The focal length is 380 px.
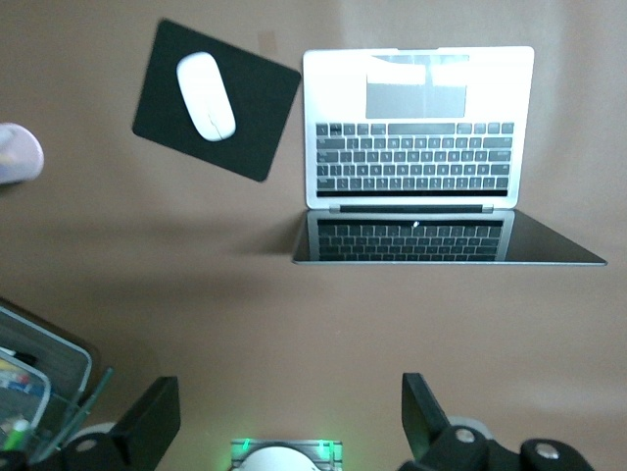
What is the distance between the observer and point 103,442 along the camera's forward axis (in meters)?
0.105

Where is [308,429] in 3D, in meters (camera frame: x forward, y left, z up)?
(0.648, 0.015, -0.325)

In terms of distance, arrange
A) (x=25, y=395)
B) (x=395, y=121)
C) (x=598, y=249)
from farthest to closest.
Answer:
(x=25, y=395) > (x=598, y=249) > (x=395, y=121)

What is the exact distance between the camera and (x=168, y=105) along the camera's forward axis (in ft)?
1.738

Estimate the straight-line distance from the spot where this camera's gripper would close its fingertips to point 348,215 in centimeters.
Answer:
39.1

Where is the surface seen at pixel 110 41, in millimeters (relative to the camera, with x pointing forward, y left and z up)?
(512, 281, 269)

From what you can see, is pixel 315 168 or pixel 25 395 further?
pixel 25 395

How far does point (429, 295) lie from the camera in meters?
0.582

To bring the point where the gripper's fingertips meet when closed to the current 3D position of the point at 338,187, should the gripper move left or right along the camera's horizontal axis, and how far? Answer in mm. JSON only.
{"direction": "right", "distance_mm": 42}

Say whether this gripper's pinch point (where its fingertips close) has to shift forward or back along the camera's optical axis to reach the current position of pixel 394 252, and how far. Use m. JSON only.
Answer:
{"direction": "forward", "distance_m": 0.218}

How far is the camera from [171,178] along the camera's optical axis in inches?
21.84

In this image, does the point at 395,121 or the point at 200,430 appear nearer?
the point at 395,121

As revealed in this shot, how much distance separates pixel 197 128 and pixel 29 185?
28.2 centimetres

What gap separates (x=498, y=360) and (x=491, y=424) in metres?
0.120

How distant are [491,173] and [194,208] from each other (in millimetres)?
430

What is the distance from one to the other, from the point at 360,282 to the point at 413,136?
225 mm

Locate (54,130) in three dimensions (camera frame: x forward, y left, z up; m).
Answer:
(0.545, 0.380, 0.157)

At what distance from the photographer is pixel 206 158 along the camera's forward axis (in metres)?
0.546

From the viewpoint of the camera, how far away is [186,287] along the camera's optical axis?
0.595 metres

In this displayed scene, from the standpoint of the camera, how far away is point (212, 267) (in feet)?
1.920

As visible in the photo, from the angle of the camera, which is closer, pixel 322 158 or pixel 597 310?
pixel 322 158

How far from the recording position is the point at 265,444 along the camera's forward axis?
0.660 metres

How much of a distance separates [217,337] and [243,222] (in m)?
0.196

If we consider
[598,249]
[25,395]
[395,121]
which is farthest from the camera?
[25,395]

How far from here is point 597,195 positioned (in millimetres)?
535

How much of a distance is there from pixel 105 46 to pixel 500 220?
58.3 centimetres

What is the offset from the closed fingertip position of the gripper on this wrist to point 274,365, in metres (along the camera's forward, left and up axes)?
(0.457, 0.058, -0.144)
